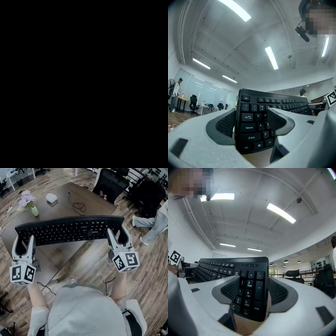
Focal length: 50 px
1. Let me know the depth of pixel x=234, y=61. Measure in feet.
10.0
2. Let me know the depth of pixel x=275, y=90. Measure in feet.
9.7
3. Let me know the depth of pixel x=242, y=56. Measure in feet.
8.9
